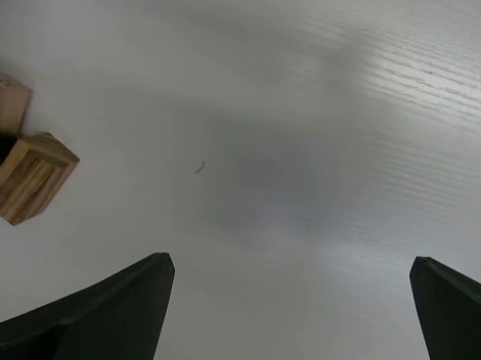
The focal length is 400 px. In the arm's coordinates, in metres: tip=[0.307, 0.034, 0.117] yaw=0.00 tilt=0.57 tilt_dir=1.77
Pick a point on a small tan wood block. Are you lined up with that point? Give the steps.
Small tan wood block: pixel (39, 163)
Going straight down, the gripper lands at: (314, 182)
Gap right in the picture ≈ -0.180 m
Gap up in the picture ≈ 0.016 m
Picture right, in the arm's axes = (cos(yaw), sin(yaw)) = (cos(0.00), sin(0.00)) = (1.000, 0.000)
Picture up, in the arm's axes = (-sin(yaw), cos(yaw)) = (0.000, 1.000)
Move = gap right * picture right + gap up * picture up = -0.180 * (1.000, 0.000) + 0.016 * (0.000, 1.000) = (-0.180, 0.016) m
Target = tip + move = (0.307, 0.034) + (-0.180, 0.016) = (0.127, 0.050) m
Length of the move = sqrt((-0.180)^2 + 0.016^2) = 0.181 m
Lined up (within 0.02 m)? 0.181 >= 0.02, so no
